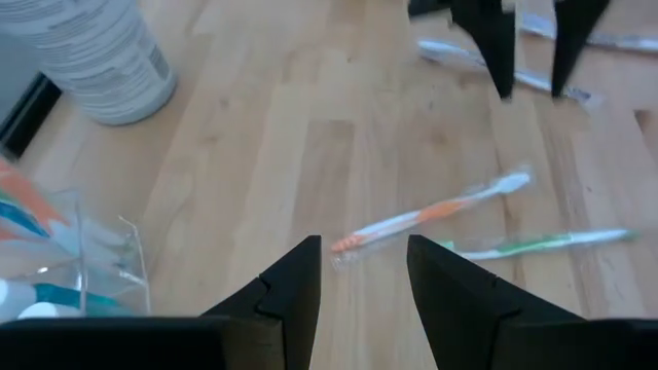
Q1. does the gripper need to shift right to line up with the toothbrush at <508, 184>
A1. yes

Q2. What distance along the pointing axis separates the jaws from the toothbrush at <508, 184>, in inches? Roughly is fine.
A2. 7 inches

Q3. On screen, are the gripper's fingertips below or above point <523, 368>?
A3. above

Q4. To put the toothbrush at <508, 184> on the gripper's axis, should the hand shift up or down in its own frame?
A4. down

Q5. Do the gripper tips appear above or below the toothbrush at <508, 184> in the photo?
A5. below

